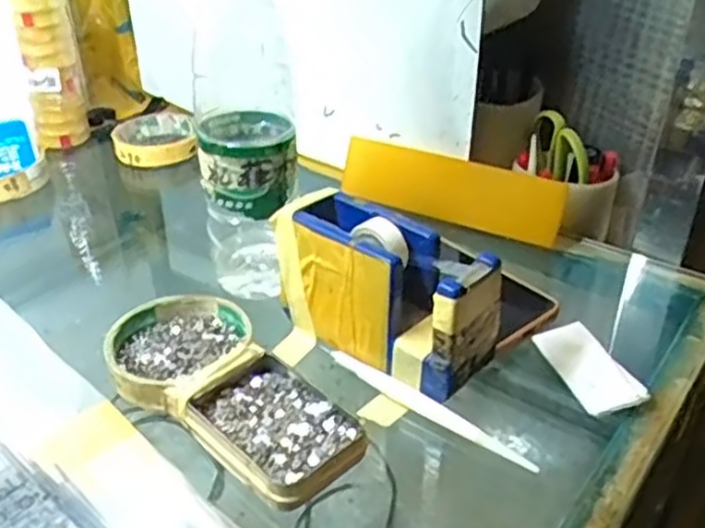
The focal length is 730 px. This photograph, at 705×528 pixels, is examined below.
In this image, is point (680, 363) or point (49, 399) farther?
point (680, 363)

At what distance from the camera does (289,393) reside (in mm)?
404

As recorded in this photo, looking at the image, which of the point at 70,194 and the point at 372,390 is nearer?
the point at 372,390

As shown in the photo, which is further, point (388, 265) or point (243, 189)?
point (243, 189)

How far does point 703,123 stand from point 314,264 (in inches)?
11.62

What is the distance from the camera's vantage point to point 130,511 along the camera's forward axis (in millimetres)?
332

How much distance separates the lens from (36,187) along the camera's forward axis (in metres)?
0.646

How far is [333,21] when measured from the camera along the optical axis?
0.604 meters

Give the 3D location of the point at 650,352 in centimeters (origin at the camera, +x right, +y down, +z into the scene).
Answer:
(23.6, 7.0, 57.9)

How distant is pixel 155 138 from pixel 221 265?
300mm

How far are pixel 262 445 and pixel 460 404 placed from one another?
0.320 metres

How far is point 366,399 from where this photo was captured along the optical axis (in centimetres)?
42.1

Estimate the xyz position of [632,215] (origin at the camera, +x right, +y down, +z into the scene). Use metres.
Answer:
(0.231, -0.040, 0.603)

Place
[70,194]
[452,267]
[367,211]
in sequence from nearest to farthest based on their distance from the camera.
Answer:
[452,267], [367,211], [70,194]

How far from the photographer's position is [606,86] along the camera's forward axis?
0.601 meters

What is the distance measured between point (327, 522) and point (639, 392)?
0.256 m

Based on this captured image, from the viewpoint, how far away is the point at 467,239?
59.1 centimetres

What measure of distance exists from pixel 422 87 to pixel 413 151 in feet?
0.173

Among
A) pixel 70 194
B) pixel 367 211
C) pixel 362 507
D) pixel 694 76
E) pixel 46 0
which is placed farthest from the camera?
pixel 70 194

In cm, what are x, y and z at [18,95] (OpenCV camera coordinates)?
(-32.3, -16.3, 70.9)

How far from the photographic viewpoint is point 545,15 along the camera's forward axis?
601mm

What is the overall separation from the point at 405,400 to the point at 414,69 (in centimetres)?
28.2

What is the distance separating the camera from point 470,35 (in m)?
0.530
